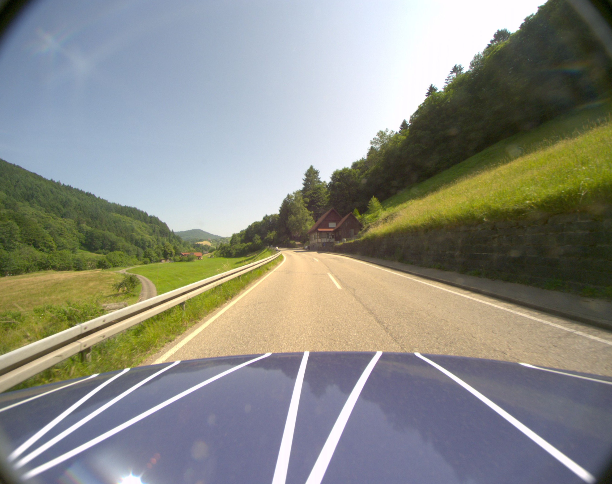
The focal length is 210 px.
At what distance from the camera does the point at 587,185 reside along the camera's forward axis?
5423mm

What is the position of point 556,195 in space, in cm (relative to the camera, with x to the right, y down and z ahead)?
(685, -134, 590)

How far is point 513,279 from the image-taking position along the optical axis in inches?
253

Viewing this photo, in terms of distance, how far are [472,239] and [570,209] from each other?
128 inches

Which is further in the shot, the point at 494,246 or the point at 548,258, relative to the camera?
the point at 494,246

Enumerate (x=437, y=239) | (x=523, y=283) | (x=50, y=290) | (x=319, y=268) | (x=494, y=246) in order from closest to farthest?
(x=523, y=283) → (x=494, y=246) → (x=437, y=239) → (x=319, y=268) → (x=50, y=290)

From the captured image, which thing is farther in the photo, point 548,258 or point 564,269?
point 548,258

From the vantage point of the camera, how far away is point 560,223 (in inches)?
221

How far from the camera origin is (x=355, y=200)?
66.1 m

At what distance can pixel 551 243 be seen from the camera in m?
5.77

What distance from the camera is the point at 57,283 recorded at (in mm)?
63662

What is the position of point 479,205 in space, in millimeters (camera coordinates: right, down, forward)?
(7180, -1596, 8966)

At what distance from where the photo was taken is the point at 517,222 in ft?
22.1

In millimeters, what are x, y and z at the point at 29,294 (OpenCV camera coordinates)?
(-58672, 10561, 45445)

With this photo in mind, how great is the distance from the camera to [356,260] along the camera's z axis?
62.0 ft

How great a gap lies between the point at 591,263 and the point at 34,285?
102 m

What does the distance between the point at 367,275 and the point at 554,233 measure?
6344 mm

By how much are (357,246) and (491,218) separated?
18.1 m

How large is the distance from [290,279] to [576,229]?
30.3 ft

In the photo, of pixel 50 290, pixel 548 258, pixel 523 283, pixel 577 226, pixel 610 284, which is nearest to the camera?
pixel 610 284

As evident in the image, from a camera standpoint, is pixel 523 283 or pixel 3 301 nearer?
pixel 523 283

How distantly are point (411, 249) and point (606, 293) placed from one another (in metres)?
8.60

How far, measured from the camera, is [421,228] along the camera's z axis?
1242 cm
